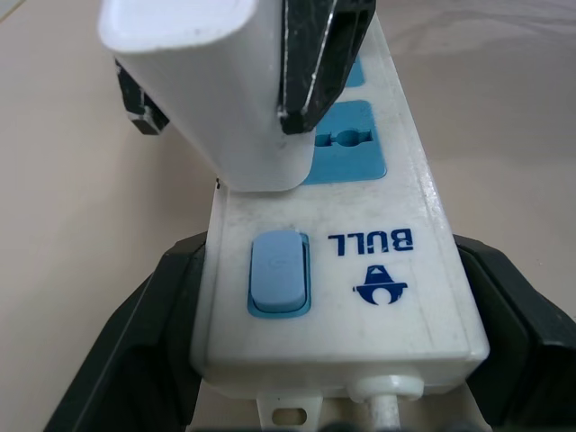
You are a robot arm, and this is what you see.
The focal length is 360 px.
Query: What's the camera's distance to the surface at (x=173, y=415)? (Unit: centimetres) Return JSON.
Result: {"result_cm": 7.0}
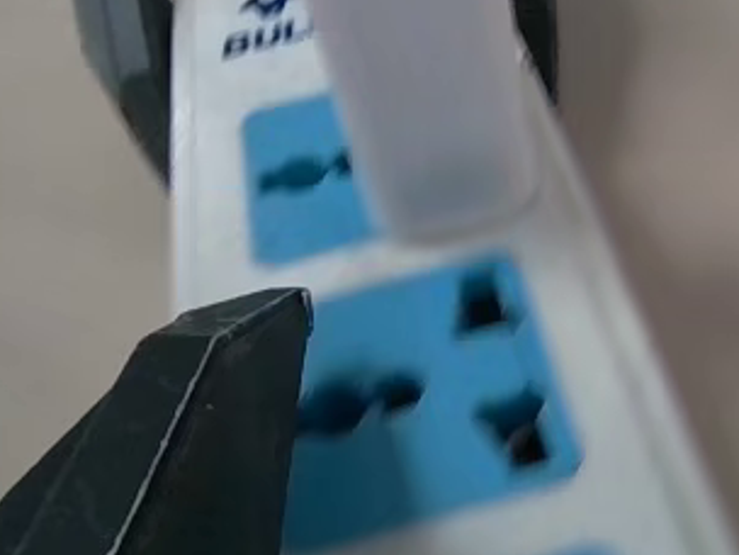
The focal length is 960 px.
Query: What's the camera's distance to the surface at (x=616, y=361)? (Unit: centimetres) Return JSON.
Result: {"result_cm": 10.8}
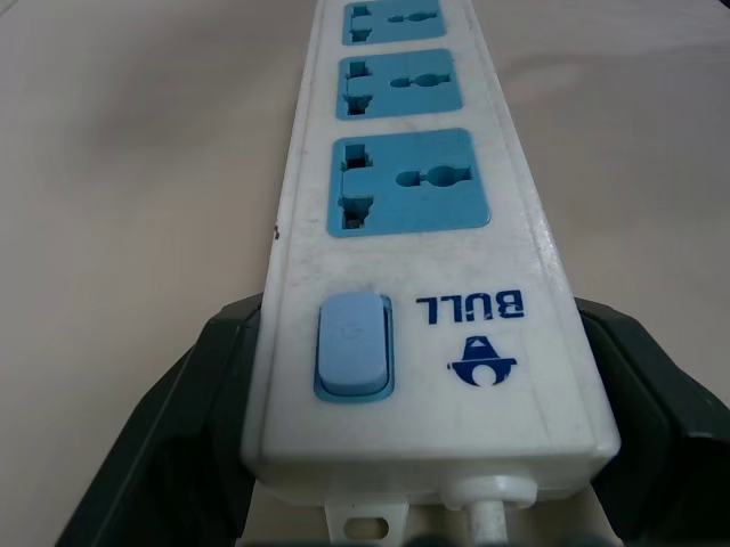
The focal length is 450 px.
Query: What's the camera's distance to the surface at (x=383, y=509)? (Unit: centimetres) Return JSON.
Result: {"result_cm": 8.0}
